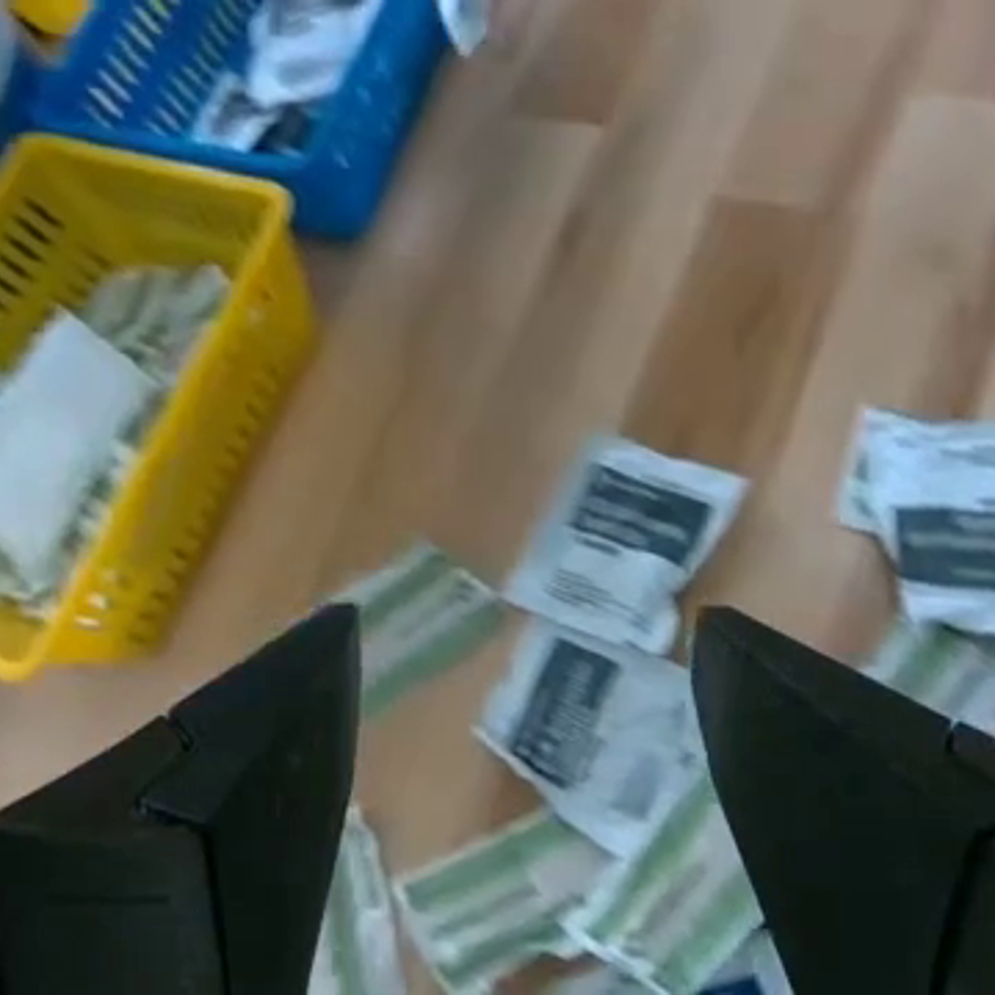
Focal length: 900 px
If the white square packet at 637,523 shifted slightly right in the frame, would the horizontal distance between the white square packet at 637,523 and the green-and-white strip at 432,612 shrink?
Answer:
no
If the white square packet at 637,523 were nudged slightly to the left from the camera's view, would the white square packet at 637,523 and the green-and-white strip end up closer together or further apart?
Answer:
closer together
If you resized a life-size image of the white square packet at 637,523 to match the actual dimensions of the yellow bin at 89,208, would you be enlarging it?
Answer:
yes
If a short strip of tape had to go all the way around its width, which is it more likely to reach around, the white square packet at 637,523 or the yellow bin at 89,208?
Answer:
the white square packet
